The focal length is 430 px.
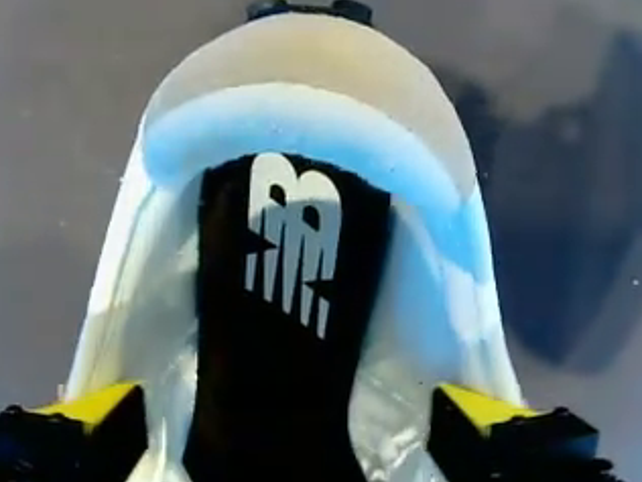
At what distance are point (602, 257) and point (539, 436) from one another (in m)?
0.156

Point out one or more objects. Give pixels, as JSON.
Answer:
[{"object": "black insole", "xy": [293, 326]}]

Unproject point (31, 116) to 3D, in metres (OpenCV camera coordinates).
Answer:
(-0.129, -0.056, 0.154)

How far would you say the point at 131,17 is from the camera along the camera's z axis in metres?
0.149

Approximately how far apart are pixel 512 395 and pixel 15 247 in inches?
8.21

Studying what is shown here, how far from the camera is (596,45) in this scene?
164mm

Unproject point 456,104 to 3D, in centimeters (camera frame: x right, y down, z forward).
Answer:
(5.7, -5.6, 16.6)

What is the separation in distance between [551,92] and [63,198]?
0.734ft

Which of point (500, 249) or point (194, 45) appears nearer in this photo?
point (194, 45)

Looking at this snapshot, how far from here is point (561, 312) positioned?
0.189 meters

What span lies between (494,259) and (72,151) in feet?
0.628

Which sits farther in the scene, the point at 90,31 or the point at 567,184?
the point at 567,184

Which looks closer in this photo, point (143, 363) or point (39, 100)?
point (143, 363)

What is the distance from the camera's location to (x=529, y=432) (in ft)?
0.237

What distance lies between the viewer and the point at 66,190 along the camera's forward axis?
162 mm

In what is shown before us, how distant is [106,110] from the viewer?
6.17 inches

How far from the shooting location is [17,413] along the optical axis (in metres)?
0.067

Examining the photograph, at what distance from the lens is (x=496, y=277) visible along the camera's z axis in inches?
7.21
